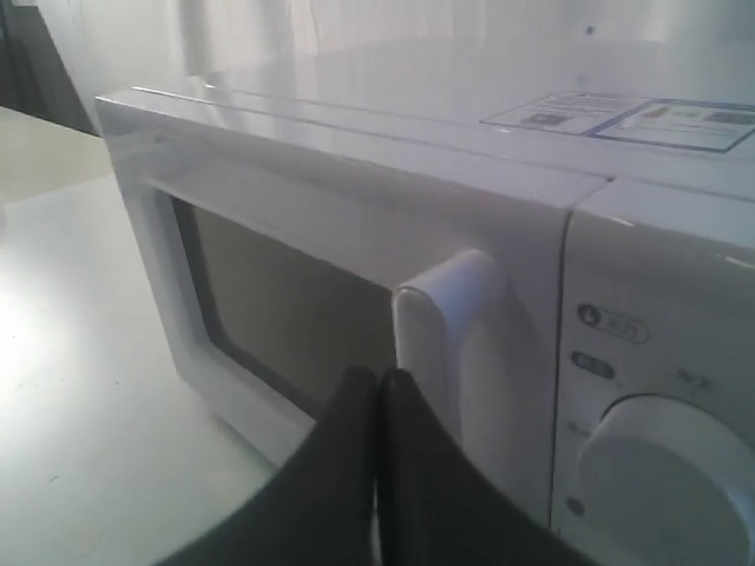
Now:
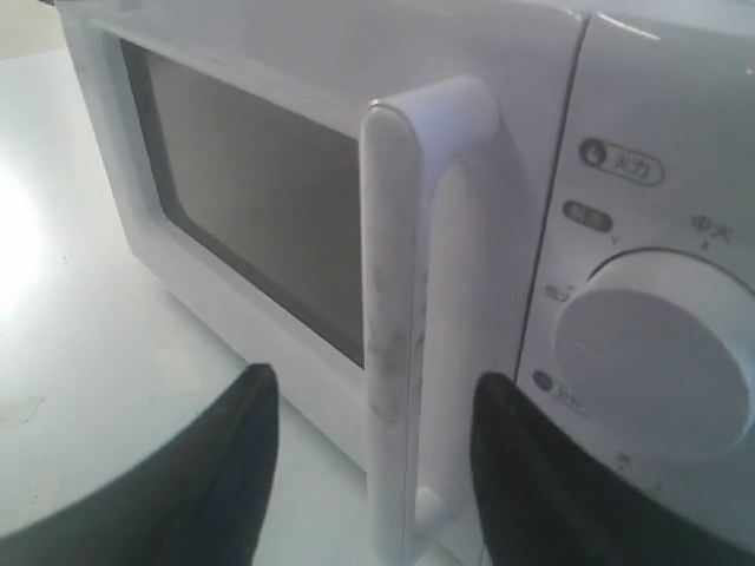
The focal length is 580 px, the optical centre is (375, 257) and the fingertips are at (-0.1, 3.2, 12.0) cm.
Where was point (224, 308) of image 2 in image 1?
[271, 428]
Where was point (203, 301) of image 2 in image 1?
[249, 422]
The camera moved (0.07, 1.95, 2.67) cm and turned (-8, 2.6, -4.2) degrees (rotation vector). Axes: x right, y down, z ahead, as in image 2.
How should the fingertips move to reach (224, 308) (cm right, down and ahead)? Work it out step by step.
Match in image 1: (271, 428)
Lens distortion: small
Corrected for the turn = (271, 428) rotated by (8, -2.6, 4.2) degrees = (238, 335)
Parallax in y = 335 - 308 = 27 px
Pixels from centre = 335 - 257 = 78 px
Depth = (focal length * move down - pixels from centre * move ahead) / parallax = (580 * 1.95 - 78 * 2.67) / 27 = (1131 - 208.26) / 27 = 922.74 / 27 = 34.2 cm
Right of the camera = (x - centre x) * depth / focal length = (224 - 375) * 34.2 / 580 = -8.9 cm
Down from the camera = (y - centre y) * depth / focal length = (308 - 257) * 34.2 / 580 = 3.0 cm
From the fingertips = (right, down, depth) - fingertips = (-8.9, 3.0, 34.2) - (-0.1, 3.2, 12.0) = (-8.8, -0.2, 22.2) cm
Would the fingertips close on that exact spot? no
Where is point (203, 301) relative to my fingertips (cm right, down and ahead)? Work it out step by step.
Match in image 1: (249, 422)
Lens distortion: small
Corrected for the turn = (249, 422) rotated by (8, -2.6, 4.2) degrees = (216, 328)
Parallax in y = 328 - 301 = 27 px
Pixels from centre = 328 - 257 = 71 px
Depth = (focal length * move down - pixels from centre * move ahead) / parallax = (580 * 1.95 - 71 * 2.67) / 27 = (1131 - 189.57) / 27 = 941.43 / 27 = 34.9 cm
Right of the camera = (x - centre x) * depth / focal length = (203 - 375) * 34.9 / 580 = -10.3 cm
Down from the camera = (y - centre y) * depth / focal length = (301 - 257) * 34.9 / 580 = 2.6 cm
From the fingertips = (right, down, depth) - fingertips = (-10.3, 2.6, 34.9) - (-0.1, 3.2, 12.0) = (-10.2, -0.6, 22.9) cm
Would the fingertips close on that exact spot? no
